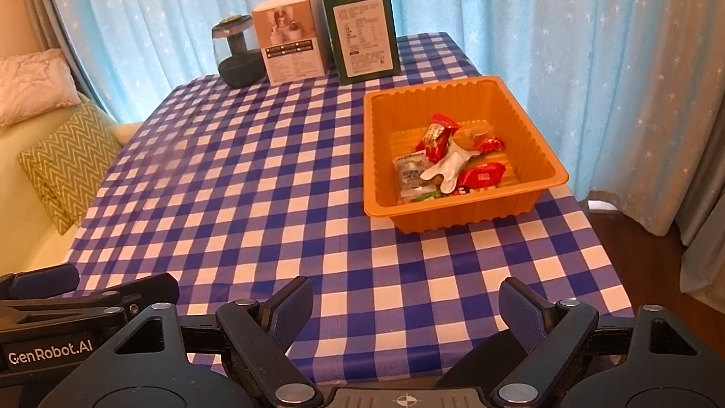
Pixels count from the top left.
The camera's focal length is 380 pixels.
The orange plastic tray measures 22 cm across.
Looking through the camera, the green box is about 65 cm away.
